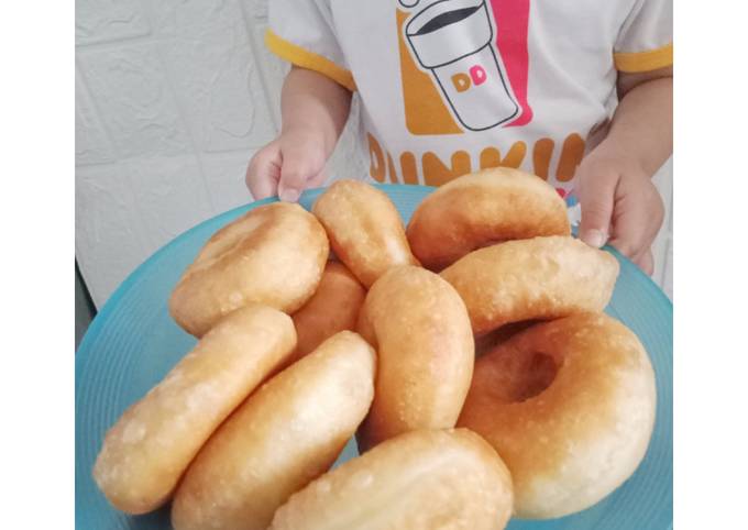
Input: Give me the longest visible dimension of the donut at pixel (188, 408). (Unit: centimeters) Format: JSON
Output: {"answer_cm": 8.5}
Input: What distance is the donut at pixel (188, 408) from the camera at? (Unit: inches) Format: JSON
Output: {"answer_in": 12.1}
